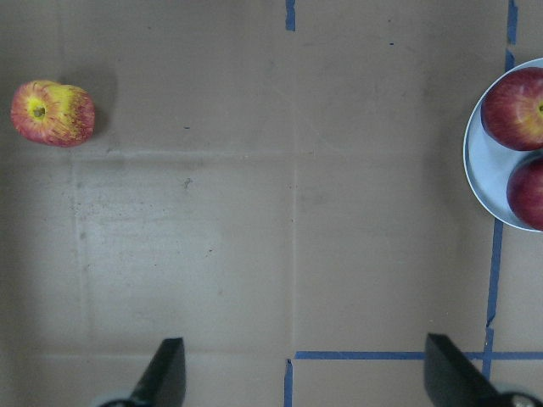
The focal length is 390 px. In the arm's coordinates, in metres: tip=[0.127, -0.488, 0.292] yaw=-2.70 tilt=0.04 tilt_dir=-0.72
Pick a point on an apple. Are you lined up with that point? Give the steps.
Apple: at (52, 112)
Going straight down, the gripper lands at: (289, 237)
Gap right in the image ≈ -0.223 m
Gap up in the image ≈ 0.136 m
Image right, in the arm's axes = (cos(yaw), sin(yaw)) = (cos(-2.70), sin(-2.70)) = (-0.904, -0.427)
Image up, in the arm's axes = (-sin(yaw), cos(yaw)) = (0.427, -0.904)
Move = gap right * image right + gap up * image up = -0.223 * (-0.904, -0.427) + 0.136 * (0.427, -0.904) = (0.260, -0.028) m
Goal = tip + move = (0.127, -0.488) + (0.260, -0.028) = (0.387, -0.516) m
Length of the move = sqrt(0.260^2 + (-0.028)^2) = 0.262 m
Lined up (within 0.02 m)? 0.262 >= 0.02, so no
